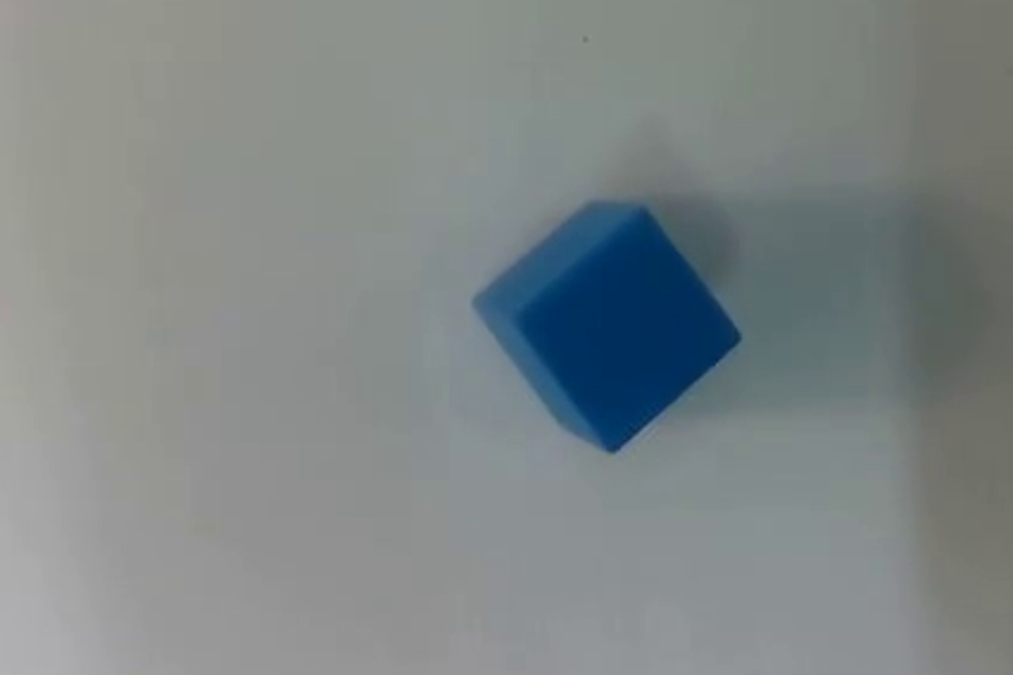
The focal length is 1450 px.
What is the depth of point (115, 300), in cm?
24.0
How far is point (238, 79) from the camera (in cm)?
24.4
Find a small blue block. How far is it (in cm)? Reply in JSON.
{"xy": [605, 314], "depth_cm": 24.4}
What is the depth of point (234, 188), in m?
0.245
